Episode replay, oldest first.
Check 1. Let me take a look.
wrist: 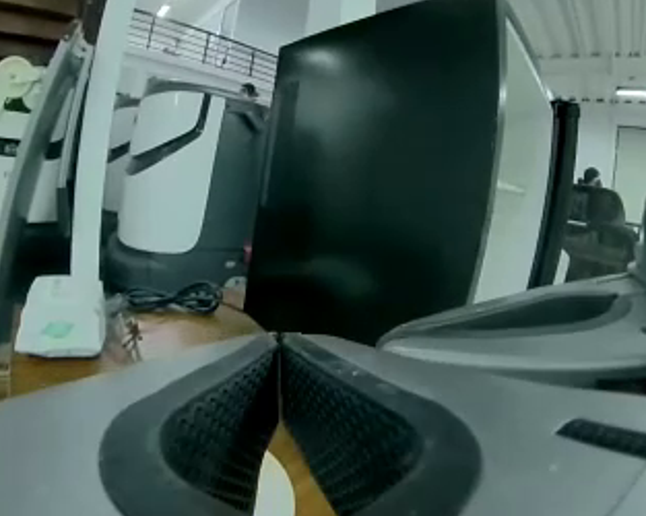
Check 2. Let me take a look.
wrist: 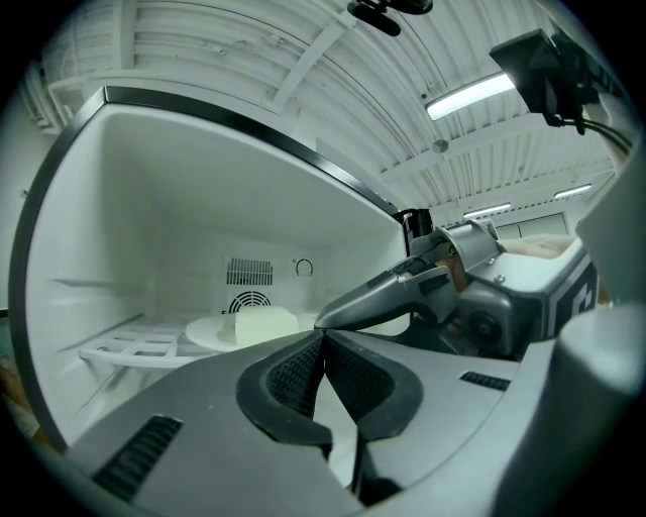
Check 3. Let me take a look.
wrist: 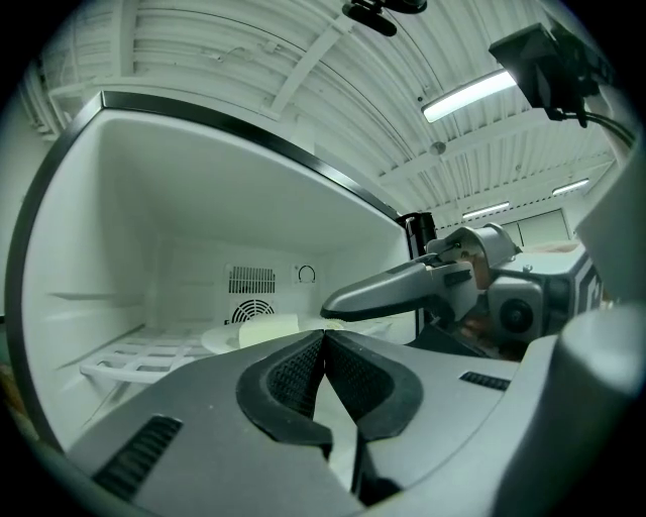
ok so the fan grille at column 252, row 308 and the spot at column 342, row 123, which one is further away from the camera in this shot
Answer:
The spot at column 342, row 123
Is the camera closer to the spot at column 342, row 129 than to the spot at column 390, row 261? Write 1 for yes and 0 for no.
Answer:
0
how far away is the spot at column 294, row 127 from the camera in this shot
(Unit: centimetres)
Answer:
Around 226.2 centimetres
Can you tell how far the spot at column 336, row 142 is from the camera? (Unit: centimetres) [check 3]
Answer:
Around 291.4 centimetres
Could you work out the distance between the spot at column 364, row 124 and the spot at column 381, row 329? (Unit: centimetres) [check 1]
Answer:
Around 35.5 centimetres
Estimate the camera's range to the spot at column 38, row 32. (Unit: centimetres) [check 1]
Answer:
Around 213.8 centimetres
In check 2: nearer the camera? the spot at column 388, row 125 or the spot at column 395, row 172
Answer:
The spot at column 388, row 125
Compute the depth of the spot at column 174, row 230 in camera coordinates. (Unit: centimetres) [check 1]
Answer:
Around 195.7 centimetres
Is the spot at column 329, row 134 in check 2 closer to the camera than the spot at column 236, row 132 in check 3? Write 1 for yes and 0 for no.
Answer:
0
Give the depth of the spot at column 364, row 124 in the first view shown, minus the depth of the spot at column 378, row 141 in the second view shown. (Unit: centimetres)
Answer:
-251.9 centimetres
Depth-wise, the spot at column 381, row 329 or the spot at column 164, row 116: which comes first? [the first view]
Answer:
The spot at column 381, row 329
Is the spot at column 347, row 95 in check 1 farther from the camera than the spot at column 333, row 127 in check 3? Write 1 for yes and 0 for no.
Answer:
0
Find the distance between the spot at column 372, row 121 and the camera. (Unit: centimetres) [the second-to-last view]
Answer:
Around 250.9 centimetres
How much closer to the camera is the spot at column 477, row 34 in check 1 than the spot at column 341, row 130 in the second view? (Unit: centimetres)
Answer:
240.4 centimetres
